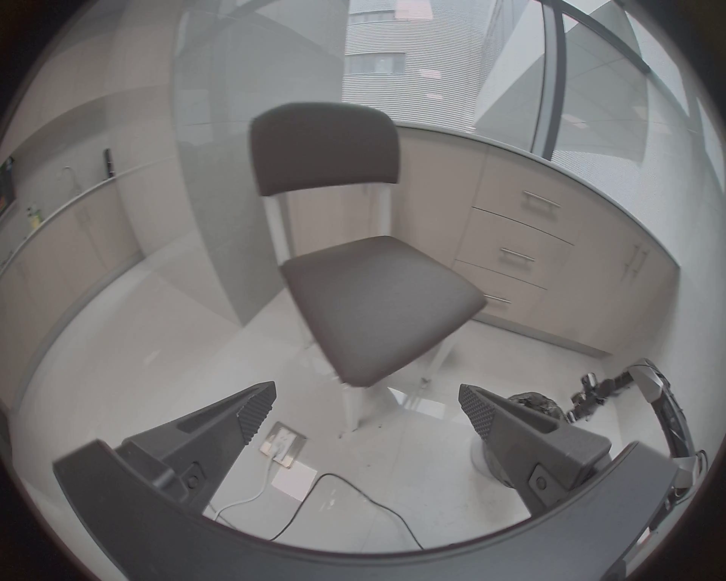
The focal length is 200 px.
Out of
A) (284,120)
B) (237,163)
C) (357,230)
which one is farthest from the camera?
(357,230)

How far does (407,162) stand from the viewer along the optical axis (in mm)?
602

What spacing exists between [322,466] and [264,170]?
2.564 feet

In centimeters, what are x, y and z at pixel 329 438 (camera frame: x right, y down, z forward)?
(-10.6, 46.9, 52.6)

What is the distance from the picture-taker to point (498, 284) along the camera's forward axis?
29.47 inches

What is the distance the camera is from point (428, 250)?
0.78m

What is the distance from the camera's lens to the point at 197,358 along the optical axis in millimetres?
655

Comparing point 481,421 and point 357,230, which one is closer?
point 481,421

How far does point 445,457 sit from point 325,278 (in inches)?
26.19

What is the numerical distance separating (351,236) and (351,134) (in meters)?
0.50

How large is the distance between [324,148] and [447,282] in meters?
0.41

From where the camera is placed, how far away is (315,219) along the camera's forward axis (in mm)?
874

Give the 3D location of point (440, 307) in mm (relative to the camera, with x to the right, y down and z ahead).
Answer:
(148, 33, 360)

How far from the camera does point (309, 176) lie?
1.274 feet

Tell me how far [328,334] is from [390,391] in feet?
1.60

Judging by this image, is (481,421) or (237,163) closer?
(481,421)

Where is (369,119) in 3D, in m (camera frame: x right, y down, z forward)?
(0.014, -0.419, 0.385)

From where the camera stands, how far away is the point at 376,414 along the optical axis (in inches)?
23.44

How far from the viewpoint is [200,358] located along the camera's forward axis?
65.9 cm

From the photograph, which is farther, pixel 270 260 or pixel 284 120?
pixel 270 260

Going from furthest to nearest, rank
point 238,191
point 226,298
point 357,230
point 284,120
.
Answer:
point 357,230 → point 226,298 → point 238,191 → point 284,120

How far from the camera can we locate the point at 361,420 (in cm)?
57.9

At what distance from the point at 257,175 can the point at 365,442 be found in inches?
30.39
